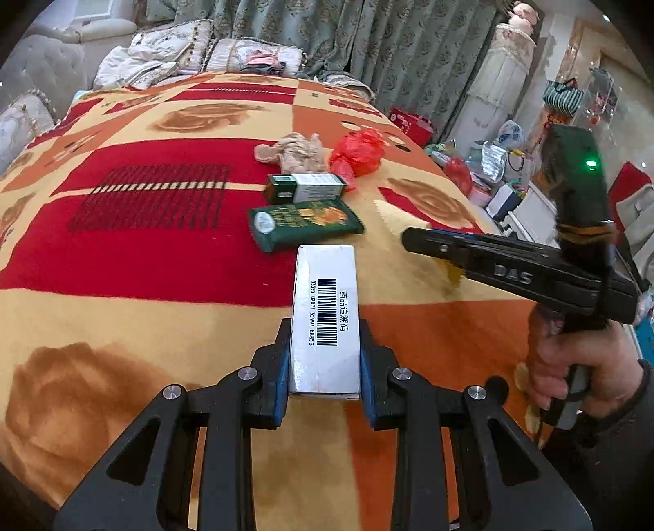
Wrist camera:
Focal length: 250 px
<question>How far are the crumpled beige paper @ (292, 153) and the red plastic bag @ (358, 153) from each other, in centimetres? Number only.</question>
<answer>7.7</answer>
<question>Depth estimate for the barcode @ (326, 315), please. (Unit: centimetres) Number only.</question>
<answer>10.3</answer>
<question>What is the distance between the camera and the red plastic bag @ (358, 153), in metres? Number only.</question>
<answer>0.269</answer>
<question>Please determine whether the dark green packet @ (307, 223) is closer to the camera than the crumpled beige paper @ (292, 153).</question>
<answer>Yep.</answer>
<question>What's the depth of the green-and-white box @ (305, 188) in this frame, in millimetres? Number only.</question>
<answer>217</answer>
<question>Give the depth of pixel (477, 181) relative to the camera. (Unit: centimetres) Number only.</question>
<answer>172.9</answer>
